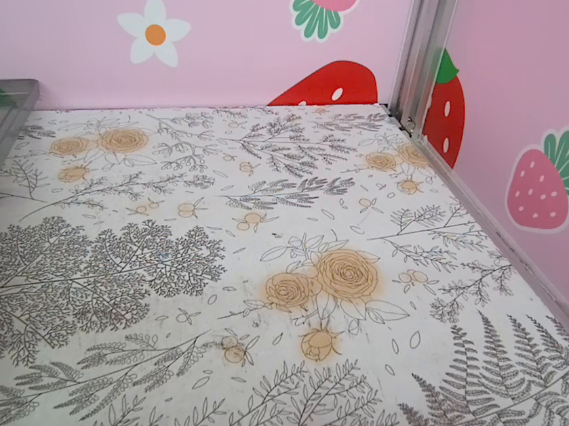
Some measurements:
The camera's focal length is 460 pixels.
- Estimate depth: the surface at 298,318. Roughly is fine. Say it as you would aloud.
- Ten inches
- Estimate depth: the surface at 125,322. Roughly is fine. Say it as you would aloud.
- Ten inches
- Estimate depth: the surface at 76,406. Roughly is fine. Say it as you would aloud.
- Eight inches
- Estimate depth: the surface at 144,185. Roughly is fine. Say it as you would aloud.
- Fourteen inches
